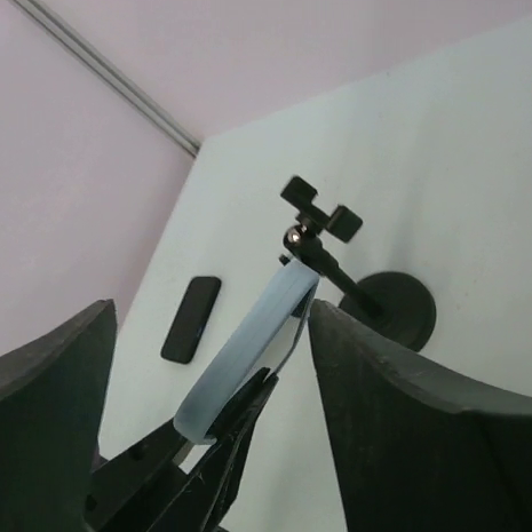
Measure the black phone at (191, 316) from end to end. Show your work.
Physical size ≈ 15.1 cm
Edge pixels: (174, 361), (207, 276)
Apparent size = √((207 - 174)² + (361 - 276)²) = 91 px
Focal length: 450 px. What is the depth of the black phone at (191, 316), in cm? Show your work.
Depth = focal length · physical size / apparent size = 450 · 15.1 / 91 = 74.7 cm
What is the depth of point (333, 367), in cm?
12.2
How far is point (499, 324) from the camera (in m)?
0.409
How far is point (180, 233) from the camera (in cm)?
91.5
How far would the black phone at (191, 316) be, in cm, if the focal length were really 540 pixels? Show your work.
Depth = focal length · physical size / apparent size = 540 · 15.1 / 91 = 89.6 cm
